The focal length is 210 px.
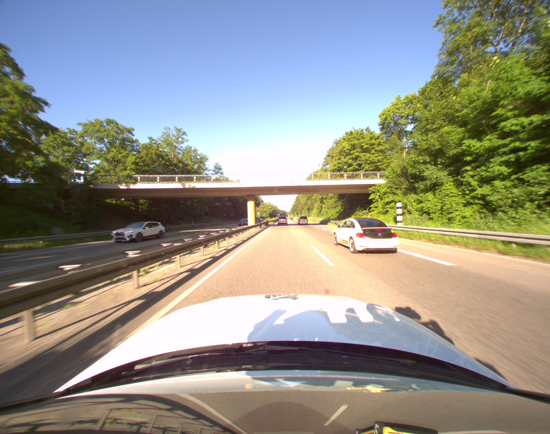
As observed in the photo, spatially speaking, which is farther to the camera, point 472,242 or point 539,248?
point 472,242

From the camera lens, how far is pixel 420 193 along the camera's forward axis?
17756 millimetres

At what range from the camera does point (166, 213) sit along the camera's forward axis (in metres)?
36.7

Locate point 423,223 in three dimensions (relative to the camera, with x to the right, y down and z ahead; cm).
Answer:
(1003, 53, 1424)

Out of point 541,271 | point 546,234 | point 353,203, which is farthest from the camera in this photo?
point 353,203

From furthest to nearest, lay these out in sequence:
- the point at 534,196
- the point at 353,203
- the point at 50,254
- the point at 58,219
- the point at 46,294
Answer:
1. the point at 353,203
2. the point at 58,219
3. the point at 50,254
4. the point at 534,196
5. the point at 46,294

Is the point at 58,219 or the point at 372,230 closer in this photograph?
the point at 372,230

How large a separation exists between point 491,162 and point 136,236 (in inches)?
996

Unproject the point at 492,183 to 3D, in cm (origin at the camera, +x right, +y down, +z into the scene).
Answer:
(1181, -177, 1137)

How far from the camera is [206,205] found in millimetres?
56380

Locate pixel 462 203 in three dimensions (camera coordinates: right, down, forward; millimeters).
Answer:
(11764, -776, 13199)

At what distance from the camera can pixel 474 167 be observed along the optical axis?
1246 cm

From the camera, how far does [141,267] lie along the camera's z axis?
4.57 meters

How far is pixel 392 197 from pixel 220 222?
143 feet

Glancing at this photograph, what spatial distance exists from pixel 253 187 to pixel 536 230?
2293 centimetres

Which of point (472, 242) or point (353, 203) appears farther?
point (353, 203)

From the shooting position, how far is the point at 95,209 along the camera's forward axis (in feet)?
74.0

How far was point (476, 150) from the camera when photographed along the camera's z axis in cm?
1160

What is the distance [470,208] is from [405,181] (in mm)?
8209

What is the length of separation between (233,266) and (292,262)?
75.8 inches

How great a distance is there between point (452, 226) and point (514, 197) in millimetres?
3008

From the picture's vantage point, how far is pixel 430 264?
250 inches

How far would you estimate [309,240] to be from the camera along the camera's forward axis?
43.5 ft
